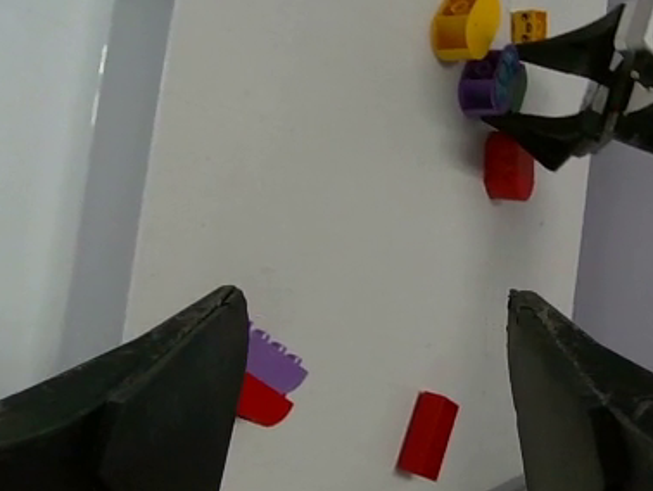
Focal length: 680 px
Point 66,360 is at a depth of 30.3 cm.
Looking through the camera, point 52,481 is about 7.2 cm away.
Along the camera's viewing axis, point 631,260 is 83.4 cm out.
The estimated depth of point 18,459 from the camera is 6.6 cm.
Compared with point 280,199, point 408,469 is farther from the lens by 13.2 cm.
